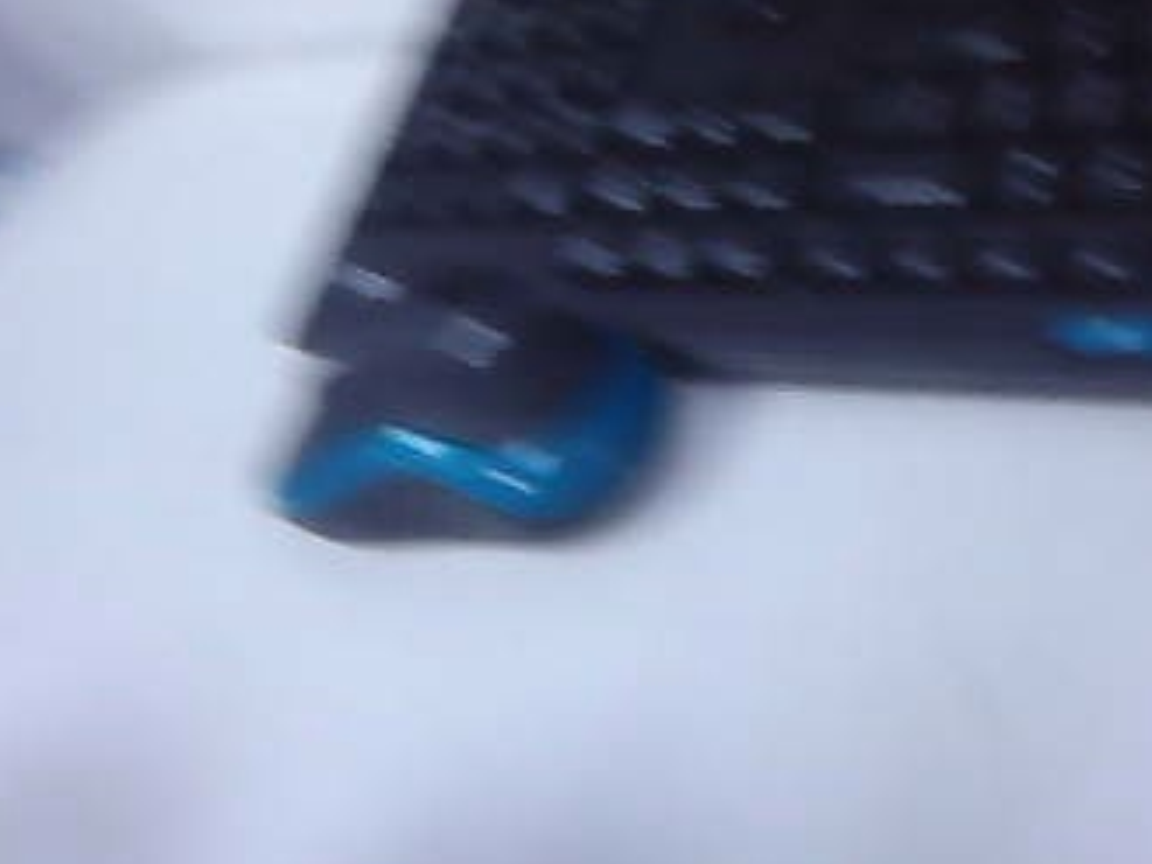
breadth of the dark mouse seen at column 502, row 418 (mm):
52
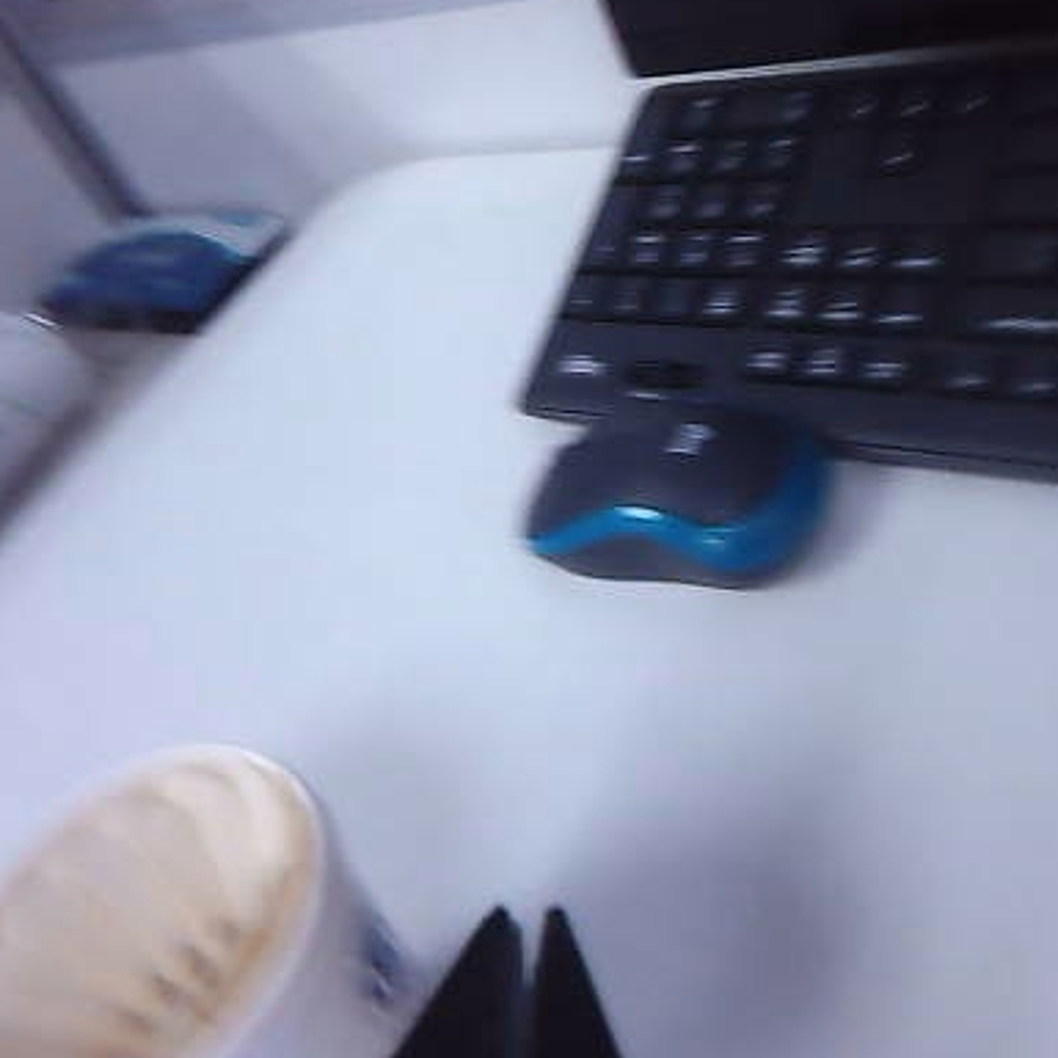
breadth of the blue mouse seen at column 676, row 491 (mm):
51
